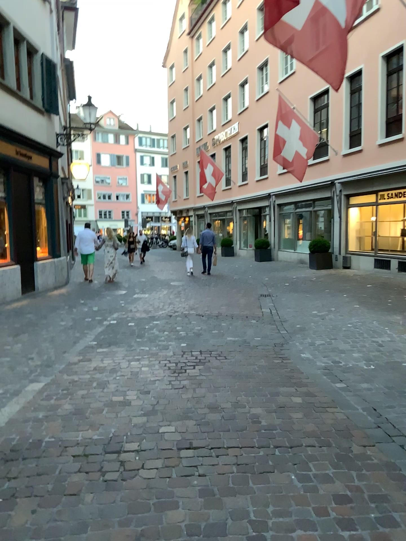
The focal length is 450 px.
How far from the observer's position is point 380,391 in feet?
12.6

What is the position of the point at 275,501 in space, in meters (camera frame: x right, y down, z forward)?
(0.36, 1.19, 2.26)

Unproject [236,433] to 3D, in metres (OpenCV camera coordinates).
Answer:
(0.23, 1.14, 3.05)

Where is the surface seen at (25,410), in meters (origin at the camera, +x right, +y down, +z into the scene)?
(-1.40, 1.15, 3.57)

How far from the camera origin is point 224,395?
3779 millimetres

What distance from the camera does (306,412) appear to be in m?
3.41

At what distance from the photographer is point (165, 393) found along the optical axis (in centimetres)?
384

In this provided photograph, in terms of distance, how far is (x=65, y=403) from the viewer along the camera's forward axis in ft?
12.0

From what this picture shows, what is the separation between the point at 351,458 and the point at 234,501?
85 centimetres

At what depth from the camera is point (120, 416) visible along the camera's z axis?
338cm

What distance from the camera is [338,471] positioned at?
255 cm

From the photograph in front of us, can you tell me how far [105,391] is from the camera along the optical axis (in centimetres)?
391

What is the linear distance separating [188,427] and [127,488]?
82 cm

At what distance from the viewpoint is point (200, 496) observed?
2299mm
